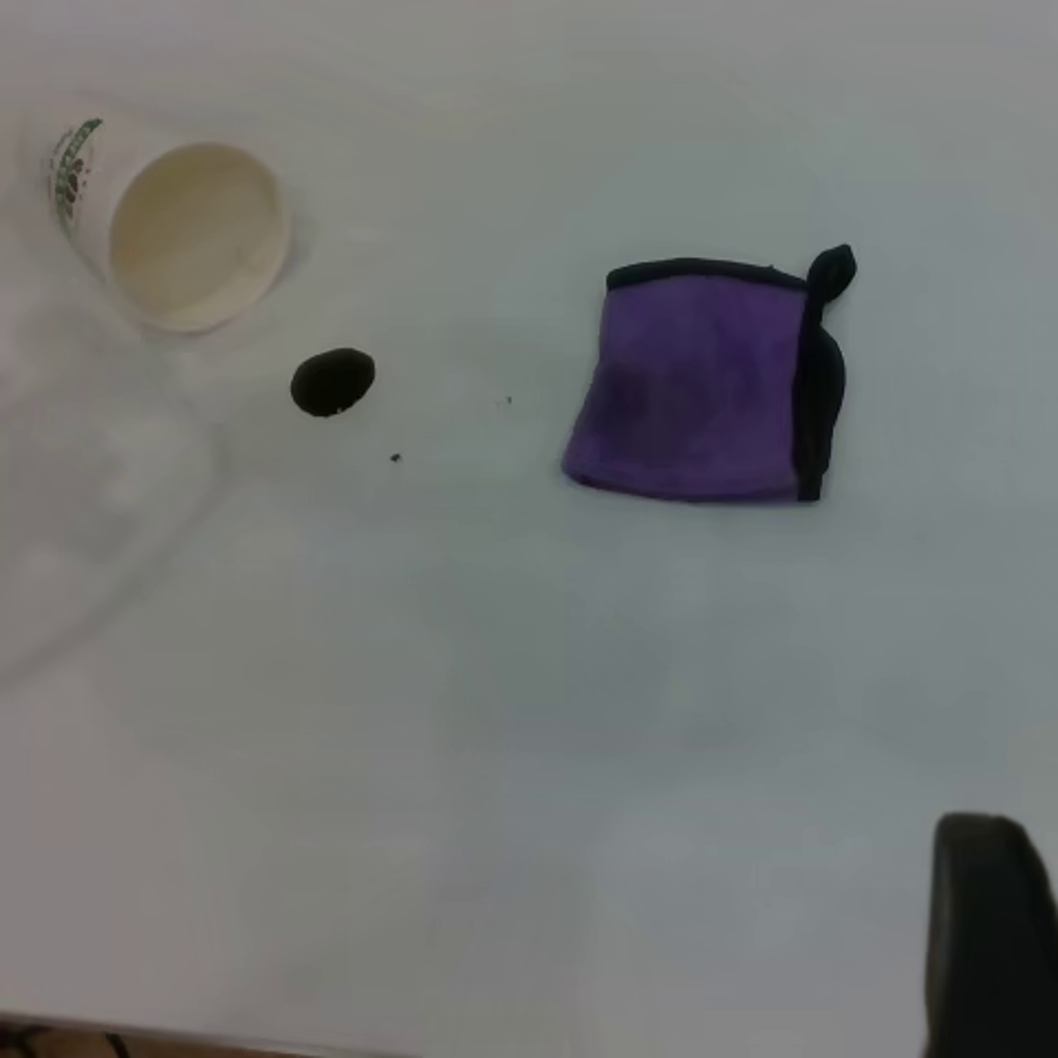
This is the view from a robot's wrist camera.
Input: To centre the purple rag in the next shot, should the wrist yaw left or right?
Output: right
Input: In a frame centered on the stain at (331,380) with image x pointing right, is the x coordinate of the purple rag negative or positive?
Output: positive
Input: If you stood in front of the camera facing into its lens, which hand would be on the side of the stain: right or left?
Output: right
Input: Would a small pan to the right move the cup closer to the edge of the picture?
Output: yes
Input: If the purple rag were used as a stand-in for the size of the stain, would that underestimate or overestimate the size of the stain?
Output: overestimate
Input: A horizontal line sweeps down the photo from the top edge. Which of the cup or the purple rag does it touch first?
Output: the cup
